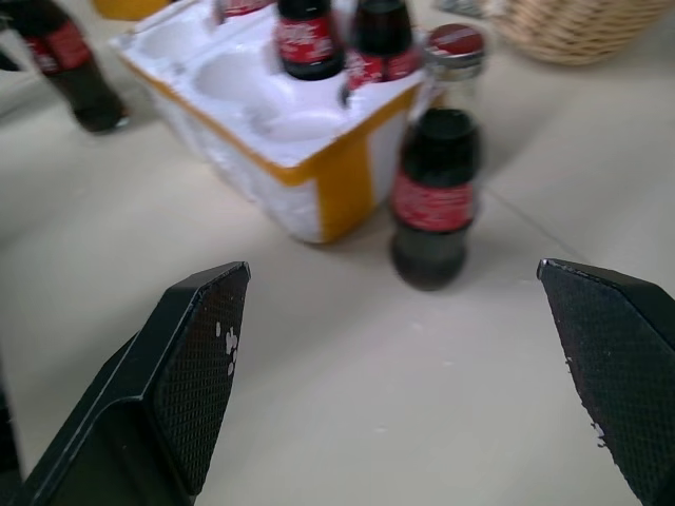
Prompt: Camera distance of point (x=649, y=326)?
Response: Roughly 6.4 centimetres

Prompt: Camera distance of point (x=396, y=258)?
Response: Roughly 30.6 centimetres

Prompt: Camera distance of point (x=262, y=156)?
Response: Roughly 25.9 centimetres

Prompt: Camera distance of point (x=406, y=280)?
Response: Roughly 31.0 centimetres

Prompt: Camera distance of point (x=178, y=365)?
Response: Roughly 6.3 centimetres

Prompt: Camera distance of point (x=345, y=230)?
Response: Roughly 32.8 centimetres

